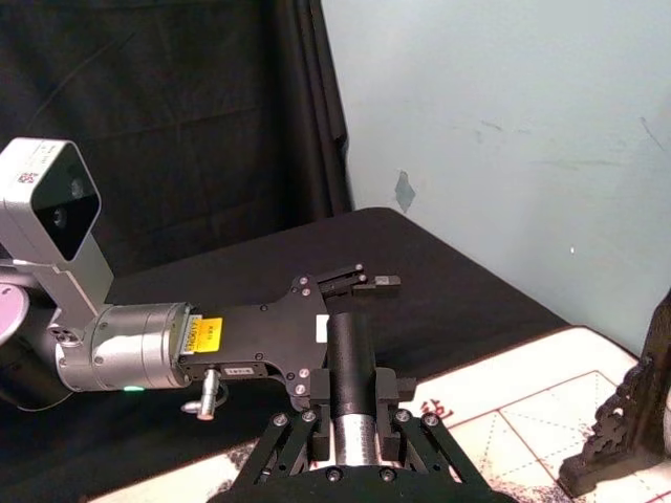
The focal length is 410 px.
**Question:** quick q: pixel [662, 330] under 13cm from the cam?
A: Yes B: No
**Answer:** B

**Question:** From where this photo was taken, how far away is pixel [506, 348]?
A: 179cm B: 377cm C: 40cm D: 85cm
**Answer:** C

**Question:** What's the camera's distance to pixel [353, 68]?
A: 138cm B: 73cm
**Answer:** B

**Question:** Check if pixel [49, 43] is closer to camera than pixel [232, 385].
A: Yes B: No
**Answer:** B

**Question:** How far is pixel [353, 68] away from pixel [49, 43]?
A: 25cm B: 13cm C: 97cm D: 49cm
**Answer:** D

